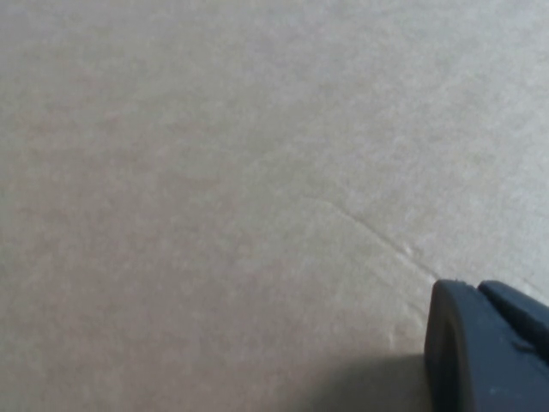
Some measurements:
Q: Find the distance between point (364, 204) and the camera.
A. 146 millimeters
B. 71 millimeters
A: A. 146 millimeters
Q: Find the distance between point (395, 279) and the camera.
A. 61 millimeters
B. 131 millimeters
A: B. 131 millimeters
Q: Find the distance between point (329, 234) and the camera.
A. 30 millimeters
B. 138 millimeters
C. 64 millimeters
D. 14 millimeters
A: B. 138 millimeters
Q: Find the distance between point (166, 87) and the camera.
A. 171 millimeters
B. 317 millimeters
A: A. 171 millimeters
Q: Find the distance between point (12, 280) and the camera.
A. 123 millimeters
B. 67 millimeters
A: A. 123 millimeters
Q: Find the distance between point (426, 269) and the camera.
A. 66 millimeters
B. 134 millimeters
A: B. 134 millimeters
